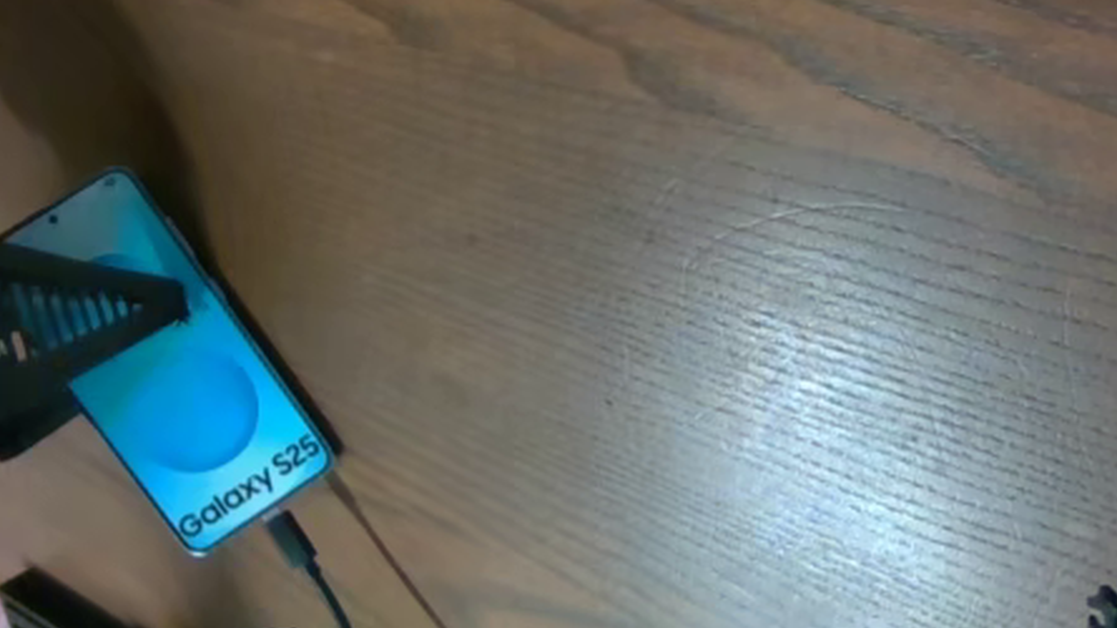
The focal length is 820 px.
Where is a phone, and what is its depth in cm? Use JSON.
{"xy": [192, 410], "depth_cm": 31.9}
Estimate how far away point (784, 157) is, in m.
0.204
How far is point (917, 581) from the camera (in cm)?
23.4
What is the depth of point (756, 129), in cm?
20.4
